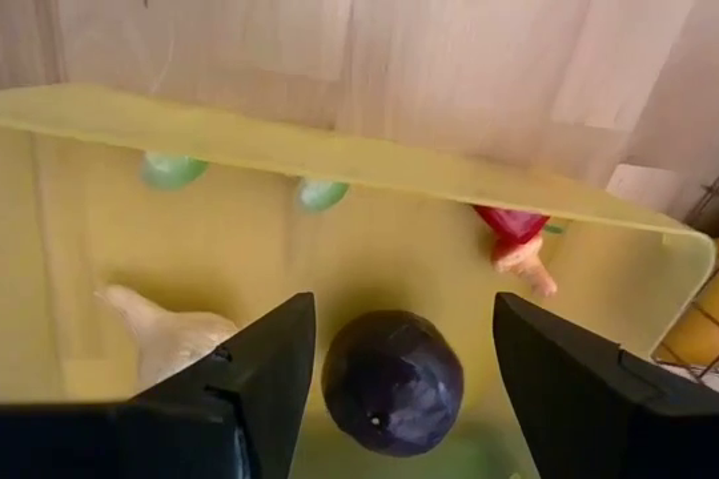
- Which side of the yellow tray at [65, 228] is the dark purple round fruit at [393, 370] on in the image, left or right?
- right
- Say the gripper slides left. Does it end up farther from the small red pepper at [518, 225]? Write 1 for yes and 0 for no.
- 1
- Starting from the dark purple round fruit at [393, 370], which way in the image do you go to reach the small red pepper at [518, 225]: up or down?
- up
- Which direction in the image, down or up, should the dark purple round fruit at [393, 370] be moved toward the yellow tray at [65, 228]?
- up
